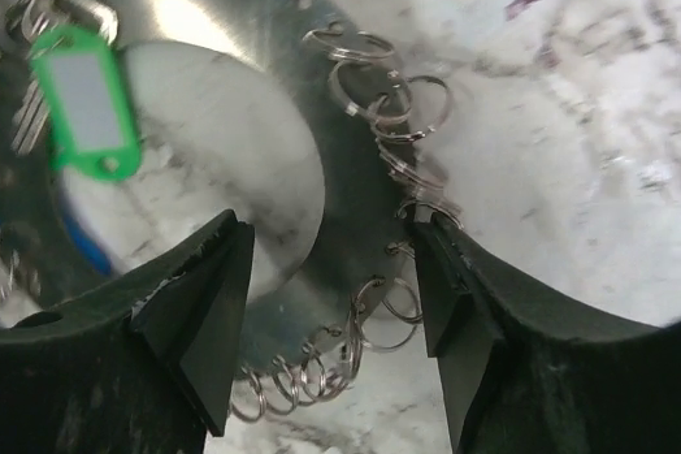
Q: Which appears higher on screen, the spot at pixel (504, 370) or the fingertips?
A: The fingertips are higher in the photo.
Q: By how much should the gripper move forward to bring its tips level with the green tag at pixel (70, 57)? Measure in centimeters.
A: It's 3.1 cm.
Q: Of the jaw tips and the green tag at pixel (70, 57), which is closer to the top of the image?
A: The green tag at pixel (70, 57) is nearer the top of the image than the jaw tips.
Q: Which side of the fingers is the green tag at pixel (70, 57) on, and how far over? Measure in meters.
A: 0.073 m to the left, roughly.
